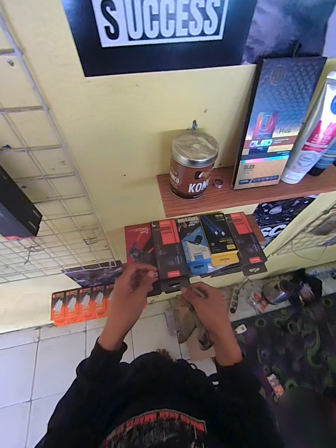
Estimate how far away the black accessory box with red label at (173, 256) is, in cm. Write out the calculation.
Edge pixels: (162, 220), (178, 291)
Real size ≈ 18.8 cm
Size in pixels = sqrt((178 - 162)^2 + (291 - 220)^2) = 73 px
Focal length ≈ 200 px
Depth = focal length * real size / size in pixels = 200 * 18.8 / 73 = 51.5 cm
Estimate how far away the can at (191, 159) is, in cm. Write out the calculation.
Edge pixels: (192, 127), (192, 199)
Real size ≈ 12.8 cm
Size in pixels = 199 - 127 = 72 px
Depth = focal length * real size / size in pixels = 200 * 12.8 / 72 = 35.6 cm
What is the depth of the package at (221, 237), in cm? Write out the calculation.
Edge pixels: (213, 213), (226, 266)
Real size ≈ 14.9 cm
Size in pixels = sqrt((226 - 213)^2 + (266 - 213)^2) = 55 px
Depth = focal length * real size / size in pixels = 200 * 14.9 / 55 = 54.2 cm
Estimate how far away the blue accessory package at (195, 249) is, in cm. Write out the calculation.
Edge pixels: (187, 217), (203, 275)
Real size ≈ 16.3 cm
Size in pixels = sqrt((203 - 187)^2 + (275 - 217)^2) = 60 px
Depth = focal length * real size / size in pixels = 200 * 16.3 / 60 = 54.3 cm
